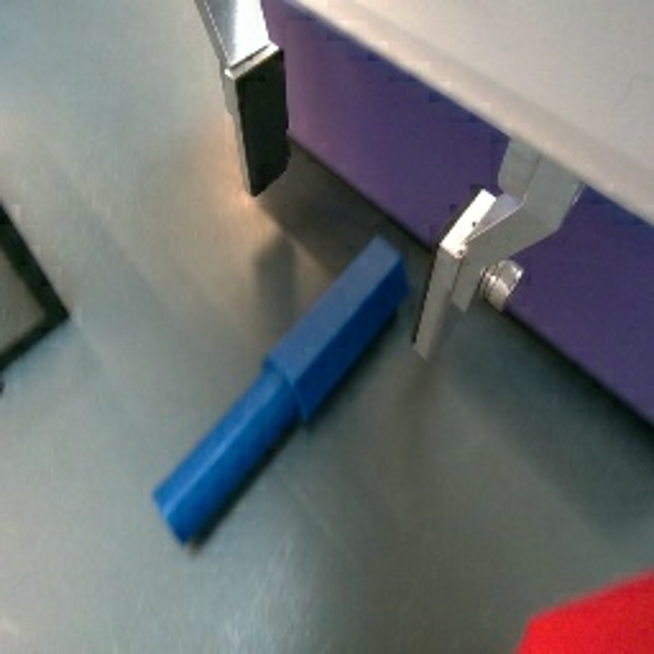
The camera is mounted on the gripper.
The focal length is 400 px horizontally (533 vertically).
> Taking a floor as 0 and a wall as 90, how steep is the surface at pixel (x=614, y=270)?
Approx. 90°.
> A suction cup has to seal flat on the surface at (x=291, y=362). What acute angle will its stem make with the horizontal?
Approx. 89°.
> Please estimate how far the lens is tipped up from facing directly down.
Approx. 36°.
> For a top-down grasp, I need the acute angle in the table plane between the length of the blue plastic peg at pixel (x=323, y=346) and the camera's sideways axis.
Approx. 46°.
